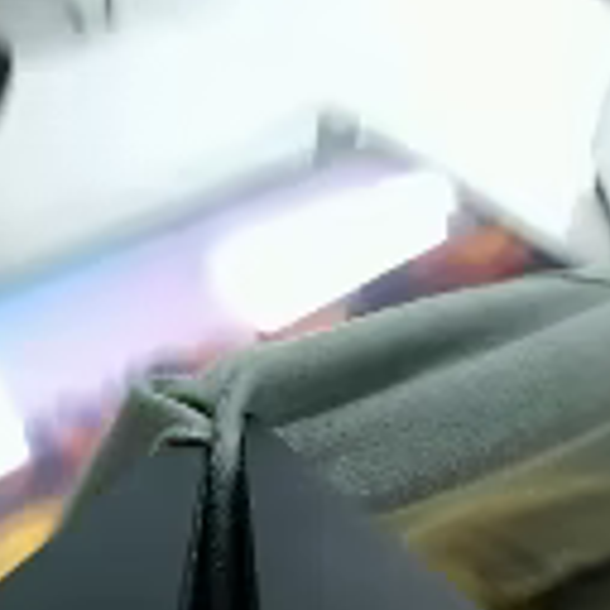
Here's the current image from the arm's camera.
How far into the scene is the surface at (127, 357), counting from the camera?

About 109.0 centimeters from the camera.

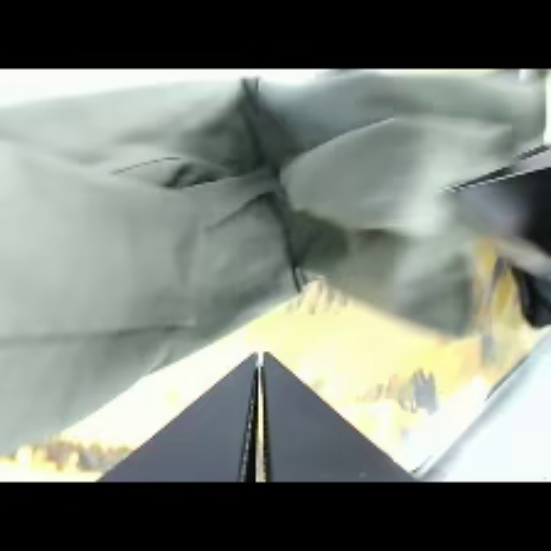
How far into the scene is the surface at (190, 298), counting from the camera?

About 45.8 centimeters from the camera.

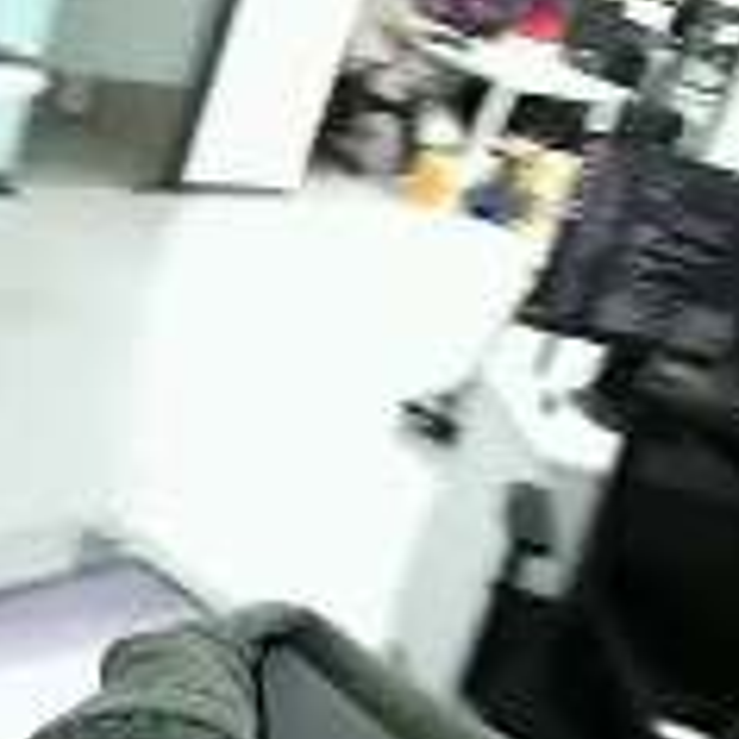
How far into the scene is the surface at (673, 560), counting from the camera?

About 180.9 centimeters from the camera.

